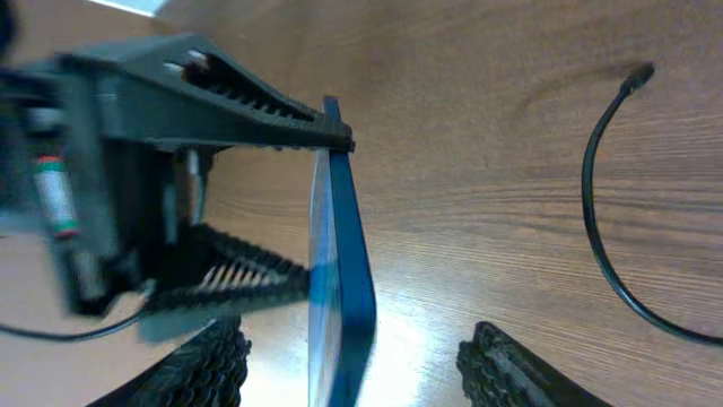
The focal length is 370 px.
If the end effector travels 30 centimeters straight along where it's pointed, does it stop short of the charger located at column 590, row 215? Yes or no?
No
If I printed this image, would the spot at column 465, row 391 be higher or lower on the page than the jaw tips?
In the image, the spot at column 465, row 391 appears lower than the jaw tips.
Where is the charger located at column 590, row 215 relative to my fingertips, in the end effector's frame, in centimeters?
The TCP reaches the charger located at column 590, row 215 after a tool-frame translation of 14.7 centimeters right, 3.3 centimeters down and 13.7 centimeters forward.
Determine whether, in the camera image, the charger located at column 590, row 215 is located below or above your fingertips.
The charger located at column 590, row 215 appears above the fingertips in the camera image.
